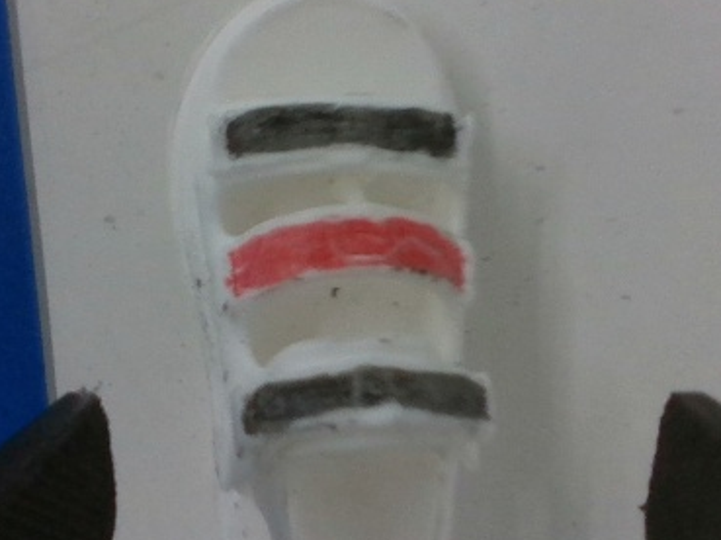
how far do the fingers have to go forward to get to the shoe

3.7 centimetres

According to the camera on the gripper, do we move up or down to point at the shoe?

Up

